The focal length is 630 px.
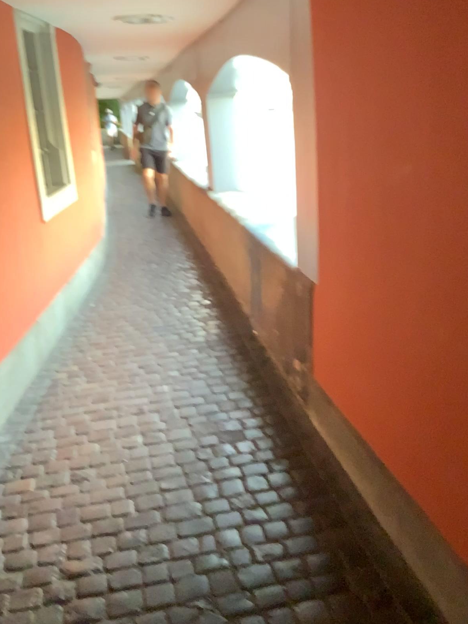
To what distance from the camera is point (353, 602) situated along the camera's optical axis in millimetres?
1846

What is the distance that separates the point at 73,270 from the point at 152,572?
10.1ft

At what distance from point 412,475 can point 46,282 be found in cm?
269

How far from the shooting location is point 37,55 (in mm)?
3825

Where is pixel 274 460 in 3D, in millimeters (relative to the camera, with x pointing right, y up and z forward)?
(161, -592, 2570)

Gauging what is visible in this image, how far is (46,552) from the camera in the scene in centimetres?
215

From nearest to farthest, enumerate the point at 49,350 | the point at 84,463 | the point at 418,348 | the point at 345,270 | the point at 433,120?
the point at 433,120, the point at 418,348, the point at 345,270, the point at 84,463, the point at 49,350

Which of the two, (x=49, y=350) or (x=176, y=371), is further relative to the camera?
(x=49, y=350)

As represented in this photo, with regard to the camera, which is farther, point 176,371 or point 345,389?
point 176,371

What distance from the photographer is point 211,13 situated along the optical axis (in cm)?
399

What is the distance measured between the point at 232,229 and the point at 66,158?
132cm

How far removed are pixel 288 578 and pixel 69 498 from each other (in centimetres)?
92

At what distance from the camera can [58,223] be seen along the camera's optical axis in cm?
424

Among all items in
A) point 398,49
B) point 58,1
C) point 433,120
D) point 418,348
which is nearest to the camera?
point 433,120

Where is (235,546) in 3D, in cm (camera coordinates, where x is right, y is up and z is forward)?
(1, -76, 210)

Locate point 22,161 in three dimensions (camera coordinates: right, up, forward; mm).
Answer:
(-1185, 844, 3530)

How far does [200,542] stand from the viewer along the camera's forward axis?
2133mm

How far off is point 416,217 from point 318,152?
845 mm

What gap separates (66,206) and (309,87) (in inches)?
102

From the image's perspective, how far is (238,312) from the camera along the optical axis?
433cm

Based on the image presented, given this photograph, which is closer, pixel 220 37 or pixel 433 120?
pixel 433 120

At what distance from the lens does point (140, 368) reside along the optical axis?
354 centimetres

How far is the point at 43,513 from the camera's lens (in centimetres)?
235
